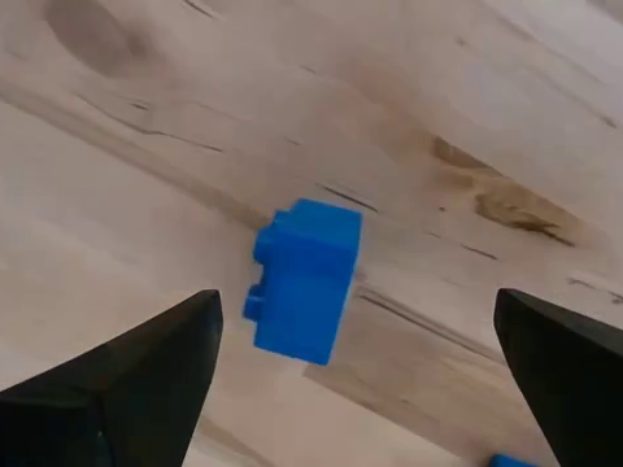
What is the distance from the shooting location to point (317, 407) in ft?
0.488

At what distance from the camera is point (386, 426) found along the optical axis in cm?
14.7

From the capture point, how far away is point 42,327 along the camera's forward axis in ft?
0.503

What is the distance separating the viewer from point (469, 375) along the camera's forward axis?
5.40 inches

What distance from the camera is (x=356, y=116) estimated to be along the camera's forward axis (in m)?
0.117

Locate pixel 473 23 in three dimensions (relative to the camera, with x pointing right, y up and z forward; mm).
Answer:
(41, 54, 107)

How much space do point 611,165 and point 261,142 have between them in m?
0.097

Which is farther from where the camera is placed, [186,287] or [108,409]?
[186,287]

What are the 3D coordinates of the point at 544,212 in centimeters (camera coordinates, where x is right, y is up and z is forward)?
(6.7, 0.6, 11.8)

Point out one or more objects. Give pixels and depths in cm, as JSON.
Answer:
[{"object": "small blue block", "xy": [305, 278], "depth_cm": 10.4}]

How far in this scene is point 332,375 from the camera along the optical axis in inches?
5.66

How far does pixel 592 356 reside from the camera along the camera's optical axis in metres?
0.072

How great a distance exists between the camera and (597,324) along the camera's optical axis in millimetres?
81

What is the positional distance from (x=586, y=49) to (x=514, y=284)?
66 mm

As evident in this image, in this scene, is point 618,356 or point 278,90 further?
point 278,90

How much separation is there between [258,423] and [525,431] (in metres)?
0.093

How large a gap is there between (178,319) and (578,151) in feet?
0.363

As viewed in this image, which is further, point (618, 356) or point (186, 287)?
point (186, 287)
